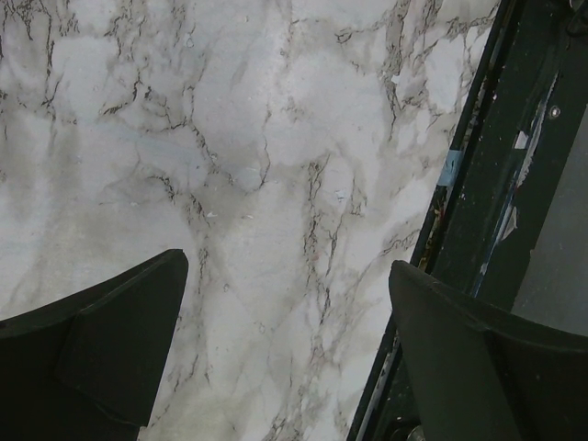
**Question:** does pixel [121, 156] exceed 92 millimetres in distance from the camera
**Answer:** Yes.

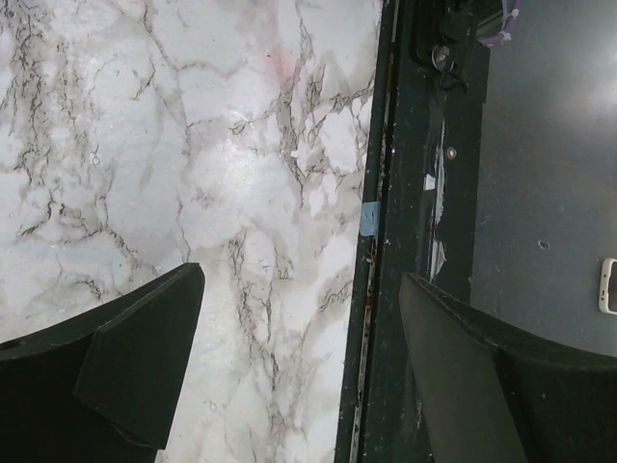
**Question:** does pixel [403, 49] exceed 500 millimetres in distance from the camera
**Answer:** No.

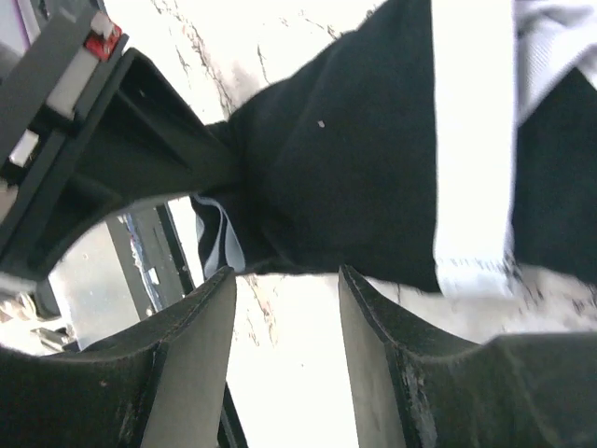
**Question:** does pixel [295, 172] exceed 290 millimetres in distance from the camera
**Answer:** No.

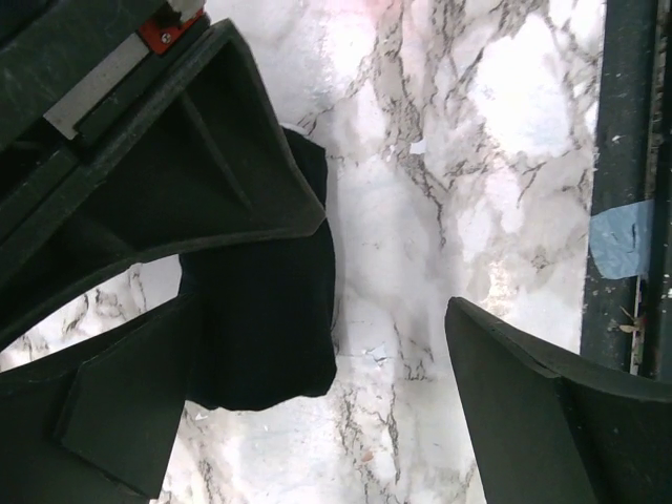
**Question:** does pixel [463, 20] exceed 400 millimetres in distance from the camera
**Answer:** No.

